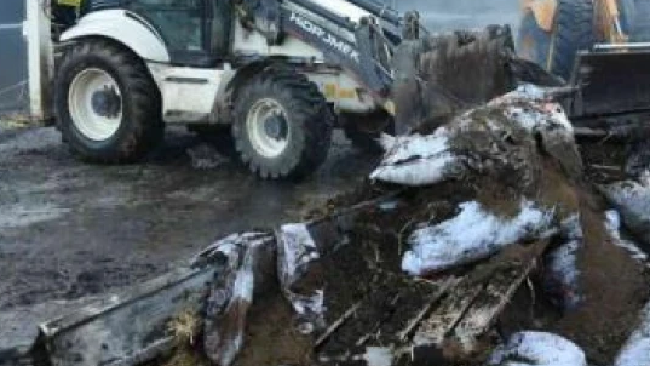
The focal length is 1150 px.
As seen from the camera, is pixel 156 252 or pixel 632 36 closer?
pixel 156 252

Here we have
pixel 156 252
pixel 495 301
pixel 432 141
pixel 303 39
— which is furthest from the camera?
pixel 303 39

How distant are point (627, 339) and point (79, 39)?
7448 millimetres

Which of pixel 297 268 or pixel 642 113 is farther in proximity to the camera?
pixel 642 113

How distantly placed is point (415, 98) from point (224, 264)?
3.09m

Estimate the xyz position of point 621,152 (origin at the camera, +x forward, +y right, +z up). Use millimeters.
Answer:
(4587, 1189, 124)

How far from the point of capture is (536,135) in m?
4.15

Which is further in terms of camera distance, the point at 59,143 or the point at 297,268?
the point at 59,143

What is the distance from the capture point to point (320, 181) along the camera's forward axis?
9.19m

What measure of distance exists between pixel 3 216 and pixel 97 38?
240 centimetres

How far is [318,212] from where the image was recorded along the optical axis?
170 inches

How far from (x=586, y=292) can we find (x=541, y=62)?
8.39m

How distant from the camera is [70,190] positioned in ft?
30.0

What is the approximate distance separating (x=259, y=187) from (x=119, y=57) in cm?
186

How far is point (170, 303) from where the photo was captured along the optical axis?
379cm

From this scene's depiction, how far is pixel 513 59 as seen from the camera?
19.3ft

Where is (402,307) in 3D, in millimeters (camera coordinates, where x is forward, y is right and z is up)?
(3612, 243, -388)

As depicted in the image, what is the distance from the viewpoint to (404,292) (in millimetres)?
3667

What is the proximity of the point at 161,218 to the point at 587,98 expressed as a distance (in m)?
3.97

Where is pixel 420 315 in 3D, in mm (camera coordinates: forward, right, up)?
(3546, 294, -407)

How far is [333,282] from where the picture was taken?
12.3 ft

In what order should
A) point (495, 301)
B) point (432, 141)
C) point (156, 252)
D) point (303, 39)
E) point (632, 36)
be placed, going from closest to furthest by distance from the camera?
point (495, 301)
point (432, 141)
point (156, 252)
point (303, 39)
point (632, 36)

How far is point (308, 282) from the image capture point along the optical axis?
12.3ft
